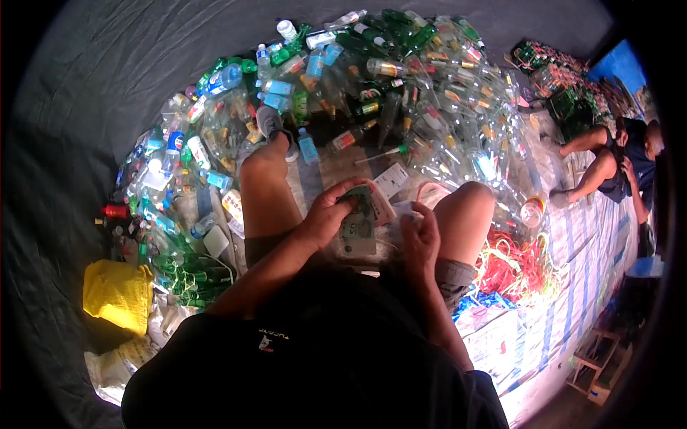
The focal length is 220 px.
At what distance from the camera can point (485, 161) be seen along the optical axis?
760 millimetres

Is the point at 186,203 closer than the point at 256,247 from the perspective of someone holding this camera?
No

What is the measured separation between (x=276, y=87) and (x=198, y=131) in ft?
1.52

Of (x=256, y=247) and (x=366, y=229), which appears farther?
(x=256, y=247)

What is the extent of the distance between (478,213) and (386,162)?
59.3cm

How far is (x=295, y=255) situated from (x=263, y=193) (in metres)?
0.15

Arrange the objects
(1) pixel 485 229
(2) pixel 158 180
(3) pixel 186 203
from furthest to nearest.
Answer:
(3) pixel 186 203 > (2) pixel 158 180 > (1) pixel 485 229

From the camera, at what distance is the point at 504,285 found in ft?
2.37

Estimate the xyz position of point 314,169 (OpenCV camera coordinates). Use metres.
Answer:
(-0.083, -0.153, 0.928)

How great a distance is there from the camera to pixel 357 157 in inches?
36.14

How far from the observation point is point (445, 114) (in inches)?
33.11

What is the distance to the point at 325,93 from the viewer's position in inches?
36.13

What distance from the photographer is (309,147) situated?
89.3 centimetres

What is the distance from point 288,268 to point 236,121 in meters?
0.88

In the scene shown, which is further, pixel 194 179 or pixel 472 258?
pixel 194 179

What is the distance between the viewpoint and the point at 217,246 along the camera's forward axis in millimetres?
870

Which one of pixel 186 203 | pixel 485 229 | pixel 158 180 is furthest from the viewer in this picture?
pixel 186 203

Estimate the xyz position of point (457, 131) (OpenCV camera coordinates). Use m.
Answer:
(0.535, -0.323, 0.809)

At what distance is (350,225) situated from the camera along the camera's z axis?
41.6 centimetres

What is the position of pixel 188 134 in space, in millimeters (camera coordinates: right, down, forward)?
(-741, -362, 900)

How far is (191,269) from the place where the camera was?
682 mm

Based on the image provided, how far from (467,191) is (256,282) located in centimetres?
44.5

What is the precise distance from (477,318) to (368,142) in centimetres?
95.5
